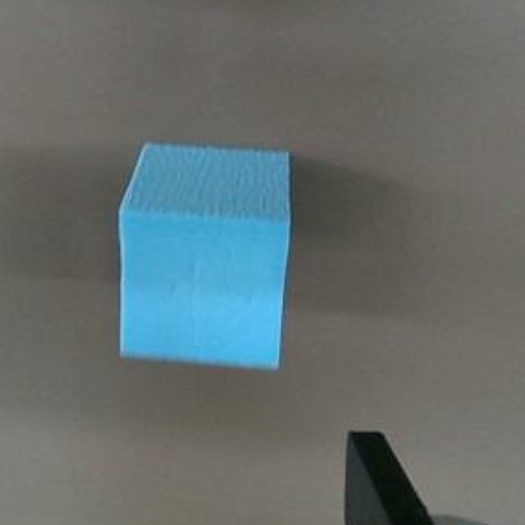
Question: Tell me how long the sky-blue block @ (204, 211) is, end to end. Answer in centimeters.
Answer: ~8.5 cm

